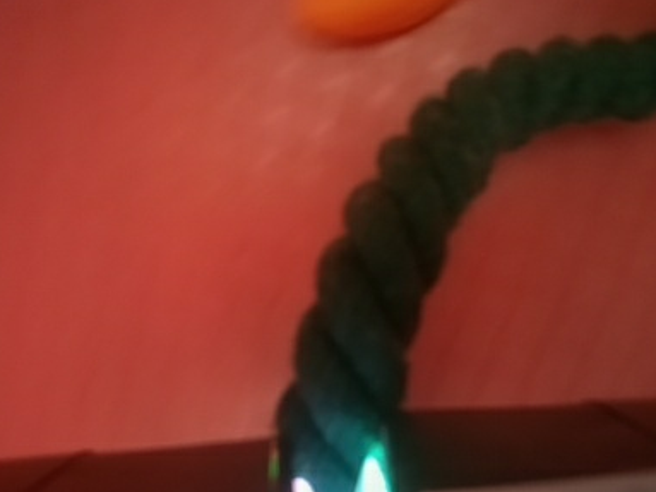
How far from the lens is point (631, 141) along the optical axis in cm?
10.2

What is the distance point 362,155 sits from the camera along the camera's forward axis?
106 mm

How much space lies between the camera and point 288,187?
108 mm

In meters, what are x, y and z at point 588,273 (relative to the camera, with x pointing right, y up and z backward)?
(0.050, -0.005, -0.106)

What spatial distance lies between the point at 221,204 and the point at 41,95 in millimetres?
41

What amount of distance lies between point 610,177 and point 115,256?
3.79 inches

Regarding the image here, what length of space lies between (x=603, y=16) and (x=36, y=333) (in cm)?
12.6

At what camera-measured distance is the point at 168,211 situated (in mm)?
111

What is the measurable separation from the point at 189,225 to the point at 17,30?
4.9 centimetres

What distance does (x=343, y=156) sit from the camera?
4.20 inches

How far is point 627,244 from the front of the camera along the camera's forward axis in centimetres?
10.4

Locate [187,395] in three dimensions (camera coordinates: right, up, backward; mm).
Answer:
(-30, -31, -118)

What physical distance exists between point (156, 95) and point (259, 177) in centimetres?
2.4

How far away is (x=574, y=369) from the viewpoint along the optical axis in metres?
0.109

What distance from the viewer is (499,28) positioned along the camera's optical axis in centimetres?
10.0

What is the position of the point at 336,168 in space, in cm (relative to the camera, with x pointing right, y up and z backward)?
(0.2, 1.4, -10.7)

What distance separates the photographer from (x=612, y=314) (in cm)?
10.7
